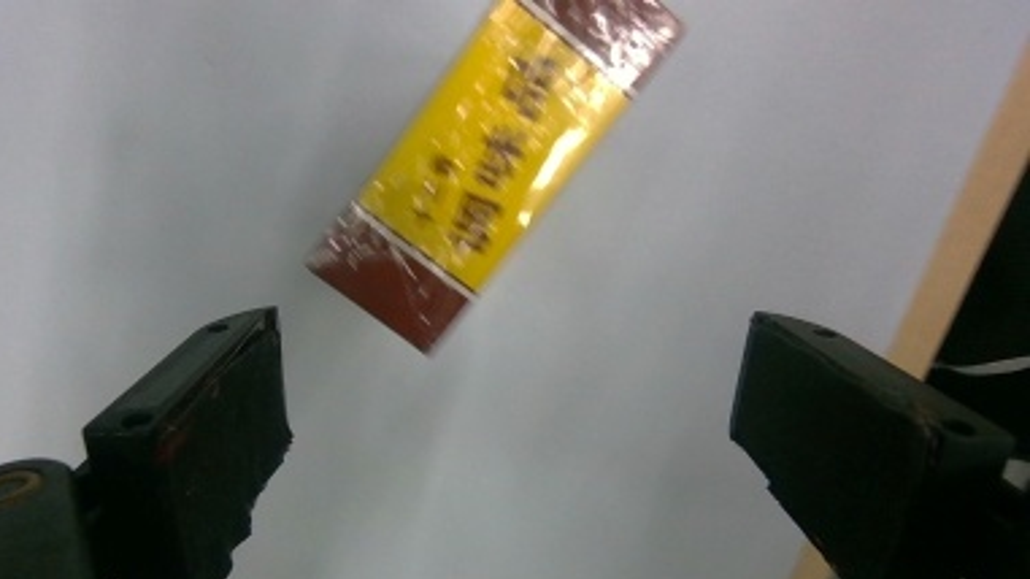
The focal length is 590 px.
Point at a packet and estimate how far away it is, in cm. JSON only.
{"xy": [496, 163], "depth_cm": 8.2}
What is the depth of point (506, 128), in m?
0.081
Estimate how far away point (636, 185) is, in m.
0.202
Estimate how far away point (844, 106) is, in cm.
19.7
